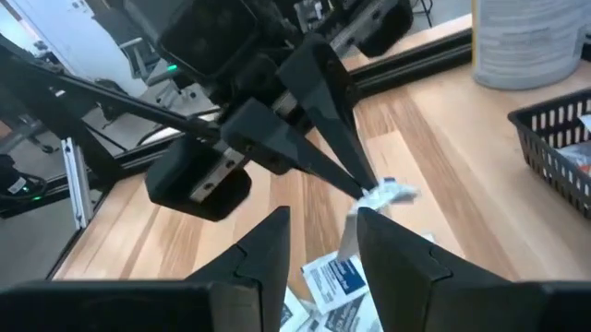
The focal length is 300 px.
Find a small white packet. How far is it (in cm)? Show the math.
Pixel: (333, 277)
Edges: (324, 256), (347, 301)
Size in pixels = sqrt((347 - 324)**2 + (301 - 256)**2) = 51 px
True size ~ 4.5 cm
Distance = focal length * true size / size in pixels = 300 * 4.5 / 51 = 26.5 cm
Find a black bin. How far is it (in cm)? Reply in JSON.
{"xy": [550, 128], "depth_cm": 25.7}
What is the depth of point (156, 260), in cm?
36.0
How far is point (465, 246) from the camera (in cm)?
23.9
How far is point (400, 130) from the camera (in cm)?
37.8
